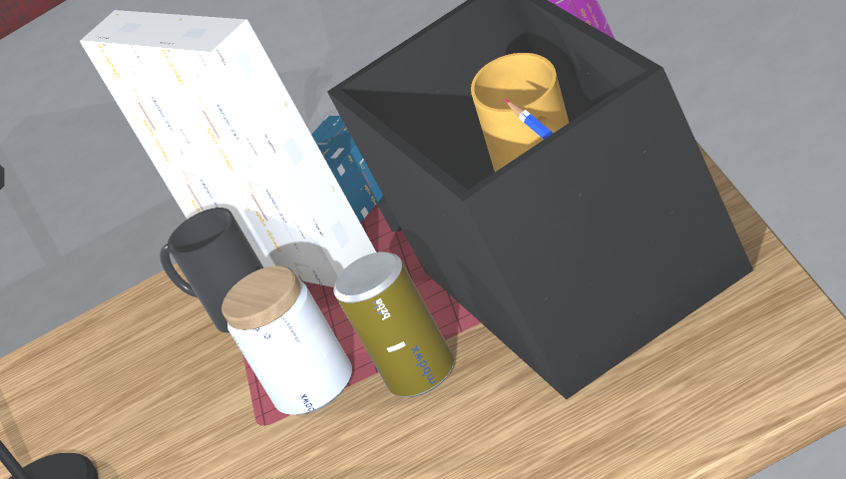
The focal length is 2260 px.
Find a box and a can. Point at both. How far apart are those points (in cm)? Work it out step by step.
Box: pixel (228, 136), depth ≈ 215.6 cm
Can: pixel (394, 324), depth ≈ 197.7 cm
Difference in the image plane ≈ 23.6 cm
Depth difference = 215.6 - 197.7 = 17.9 cm
Straight-line distance = √(difference in the image plane² + depth difference²) = √(23.6² + 17.9²) = 29.6 cm
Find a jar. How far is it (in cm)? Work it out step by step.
Pixel: (286, 340)
Opposite edges: (248, 276), (325, 405)
Span in the image = √((325 - 248)² + (405 - 276)²) = 150 px
Physical span ≈ 13.7 cm
Depth = focal length × physical span / span in the image = 2260 × 13.7 / 150 = 206.4 cm
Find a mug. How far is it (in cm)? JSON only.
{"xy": [210, 258], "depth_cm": 219.2}
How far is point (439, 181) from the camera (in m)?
1.856
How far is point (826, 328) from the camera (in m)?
1.854
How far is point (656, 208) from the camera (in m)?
1.894
